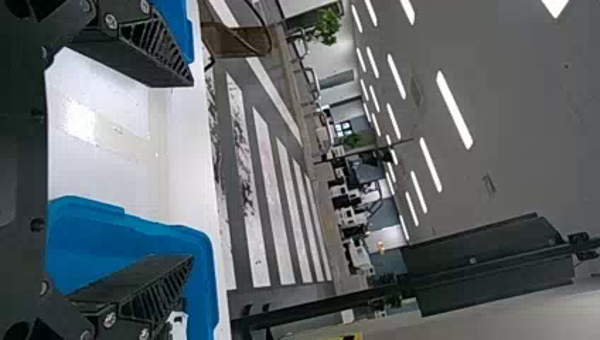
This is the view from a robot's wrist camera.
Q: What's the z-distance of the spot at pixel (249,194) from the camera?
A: About 3.01 m.
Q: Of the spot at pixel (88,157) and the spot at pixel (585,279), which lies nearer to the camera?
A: Should be the spot at pixel (88,157).
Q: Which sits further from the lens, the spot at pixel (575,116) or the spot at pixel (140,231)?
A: The spot at pixel (575,116) is farther.
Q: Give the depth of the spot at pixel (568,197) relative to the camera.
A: Close to 2.59 m.
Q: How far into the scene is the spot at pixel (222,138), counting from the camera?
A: Roughly 2.74 m.
